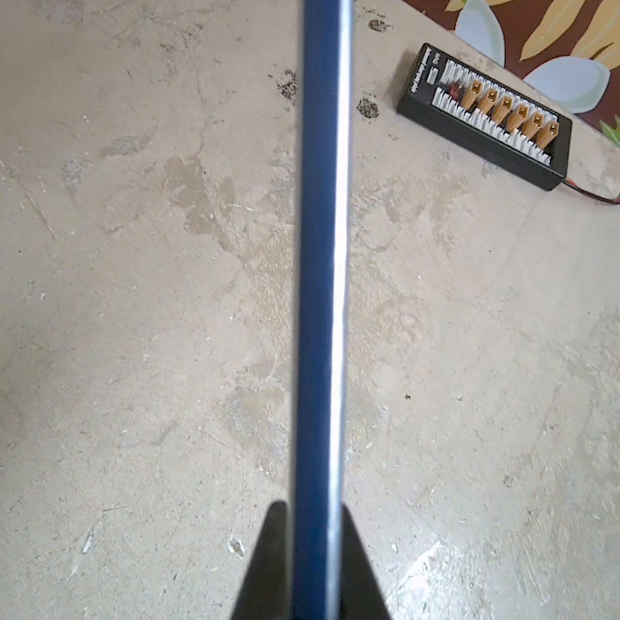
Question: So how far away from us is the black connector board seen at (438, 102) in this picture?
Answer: 15.3 inches.

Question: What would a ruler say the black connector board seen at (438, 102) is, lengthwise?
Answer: 5.5 inches.

